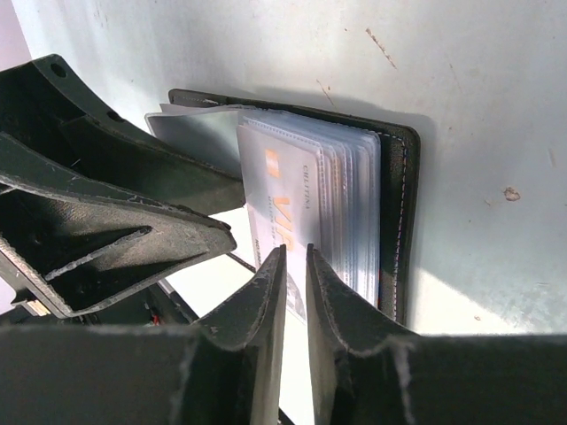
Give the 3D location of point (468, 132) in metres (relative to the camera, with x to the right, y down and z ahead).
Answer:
(0.052, -0.023, 0.105)

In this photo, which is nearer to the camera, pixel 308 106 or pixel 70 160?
pixel 308 106

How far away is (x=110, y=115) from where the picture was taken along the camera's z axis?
7.85 inches

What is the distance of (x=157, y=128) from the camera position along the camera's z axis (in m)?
0.213

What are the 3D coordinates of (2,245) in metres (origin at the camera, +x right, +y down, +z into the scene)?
(-0.112, 0.013, 0.155)

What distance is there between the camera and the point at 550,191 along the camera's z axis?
9.4 centimetres

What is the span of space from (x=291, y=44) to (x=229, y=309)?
0.342ft

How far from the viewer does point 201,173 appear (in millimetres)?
191

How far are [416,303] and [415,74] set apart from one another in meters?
0.084

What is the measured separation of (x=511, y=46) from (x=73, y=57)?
0.391 metres

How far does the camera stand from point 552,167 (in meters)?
0.091

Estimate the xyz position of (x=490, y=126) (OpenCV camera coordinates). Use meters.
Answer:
(0.055, -0.023, 0.099)

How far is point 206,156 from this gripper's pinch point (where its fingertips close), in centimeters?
8.4

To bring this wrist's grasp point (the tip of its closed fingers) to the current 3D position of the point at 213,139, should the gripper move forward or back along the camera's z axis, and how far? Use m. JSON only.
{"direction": "forward", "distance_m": 0.044}

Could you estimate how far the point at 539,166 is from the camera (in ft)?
0.307

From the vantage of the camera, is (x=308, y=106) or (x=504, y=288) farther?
(x=308, y=106)

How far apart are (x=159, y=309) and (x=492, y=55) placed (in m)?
0.423

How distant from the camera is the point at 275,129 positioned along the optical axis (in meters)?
0.151

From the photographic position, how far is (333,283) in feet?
0.337

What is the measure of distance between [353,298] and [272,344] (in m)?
0.026

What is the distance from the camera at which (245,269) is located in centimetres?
25.2

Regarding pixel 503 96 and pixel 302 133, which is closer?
pixel 503 96

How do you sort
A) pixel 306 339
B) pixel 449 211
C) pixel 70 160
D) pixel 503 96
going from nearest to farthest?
pixel 503 96, pixel 449 211, pixel 70 160, pixel 306 339

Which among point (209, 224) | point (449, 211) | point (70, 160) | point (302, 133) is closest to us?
point (449, 211)

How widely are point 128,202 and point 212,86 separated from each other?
79mm

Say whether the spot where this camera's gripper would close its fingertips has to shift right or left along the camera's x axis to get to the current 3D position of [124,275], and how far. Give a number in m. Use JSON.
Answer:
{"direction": "left", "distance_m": 0.077}

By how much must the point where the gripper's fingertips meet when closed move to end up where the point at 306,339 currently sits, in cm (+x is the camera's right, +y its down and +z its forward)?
(0.9, 5.8, 7.6)
